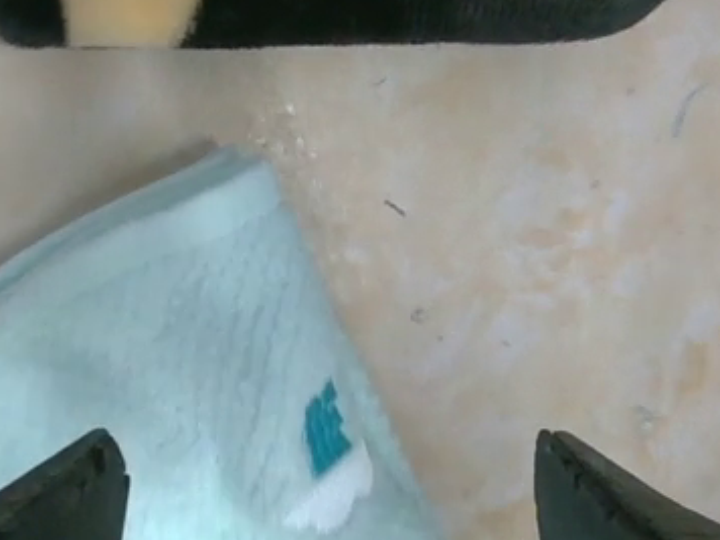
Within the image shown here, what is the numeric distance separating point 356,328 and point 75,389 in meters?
0.075

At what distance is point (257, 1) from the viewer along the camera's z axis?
0.199m

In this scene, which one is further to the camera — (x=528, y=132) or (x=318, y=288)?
(x=528, y=132)

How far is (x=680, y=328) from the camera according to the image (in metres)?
0.286

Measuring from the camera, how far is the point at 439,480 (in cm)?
25.4

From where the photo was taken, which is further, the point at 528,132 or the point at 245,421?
the point at 528,132

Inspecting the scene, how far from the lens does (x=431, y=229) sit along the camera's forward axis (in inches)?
9.45

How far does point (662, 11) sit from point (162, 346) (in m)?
0.173

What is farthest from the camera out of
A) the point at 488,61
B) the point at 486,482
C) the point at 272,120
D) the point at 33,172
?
the point at 486,482

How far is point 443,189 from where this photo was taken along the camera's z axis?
0.240m

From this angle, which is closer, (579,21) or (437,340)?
(579,21)

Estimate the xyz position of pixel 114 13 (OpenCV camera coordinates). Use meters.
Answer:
(-0.052, -0.054, 0.187)

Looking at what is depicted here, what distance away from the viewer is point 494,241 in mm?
250

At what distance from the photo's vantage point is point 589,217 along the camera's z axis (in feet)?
0.863

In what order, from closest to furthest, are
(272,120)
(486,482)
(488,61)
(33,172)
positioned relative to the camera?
(33,172), (272,120), (488,61), (486,482)

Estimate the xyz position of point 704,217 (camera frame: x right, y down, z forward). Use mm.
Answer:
(109, -16, 283)

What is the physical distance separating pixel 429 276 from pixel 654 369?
91 millimetres

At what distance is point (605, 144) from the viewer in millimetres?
261

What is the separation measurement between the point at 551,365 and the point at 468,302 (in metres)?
0.037

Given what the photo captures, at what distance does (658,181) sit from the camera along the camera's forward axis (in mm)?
272

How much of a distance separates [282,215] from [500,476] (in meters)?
0.109

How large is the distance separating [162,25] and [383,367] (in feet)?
0.345

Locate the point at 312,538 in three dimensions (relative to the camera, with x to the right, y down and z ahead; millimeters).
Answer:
(-13, 74, 236)
